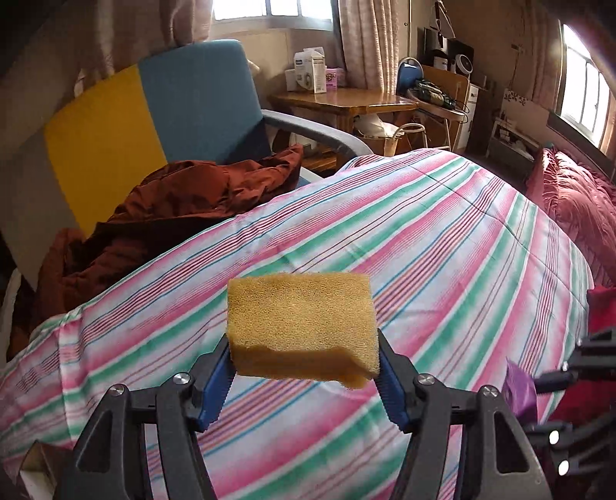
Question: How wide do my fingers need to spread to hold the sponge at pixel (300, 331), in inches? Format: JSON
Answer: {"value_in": 2.7}

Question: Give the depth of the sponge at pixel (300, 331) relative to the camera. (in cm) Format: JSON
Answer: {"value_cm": 10.4}

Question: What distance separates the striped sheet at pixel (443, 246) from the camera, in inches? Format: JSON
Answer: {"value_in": 10.6}

